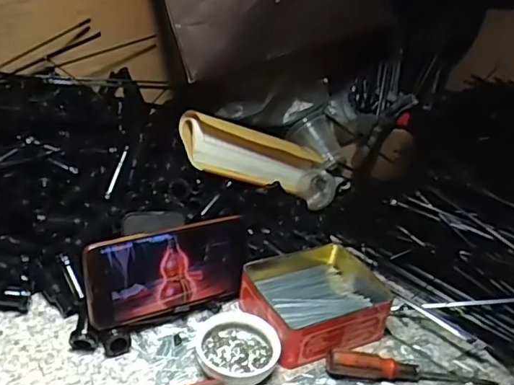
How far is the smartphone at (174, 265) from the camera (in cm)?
51.4
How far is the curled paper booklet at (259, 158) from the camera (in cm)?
70.4
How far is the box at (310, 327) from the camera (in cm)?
53.7
